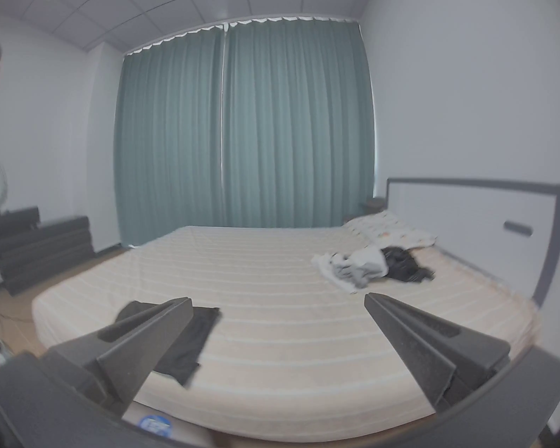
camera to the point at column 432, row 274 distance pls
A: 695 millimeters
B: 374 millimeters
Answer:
A
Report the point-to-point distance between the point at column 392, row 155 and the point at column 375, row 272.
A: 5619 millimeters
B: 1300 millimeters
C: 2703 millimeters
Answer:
B
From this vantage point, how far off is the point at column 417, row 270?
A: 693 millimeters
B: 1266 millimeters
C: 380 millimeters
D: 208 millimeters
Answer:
A
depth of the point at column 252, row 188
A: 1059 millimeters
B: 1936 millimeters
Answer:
B
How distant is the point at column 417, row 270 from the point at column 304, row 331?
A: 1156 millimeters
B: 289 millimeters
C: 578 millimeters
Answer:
C
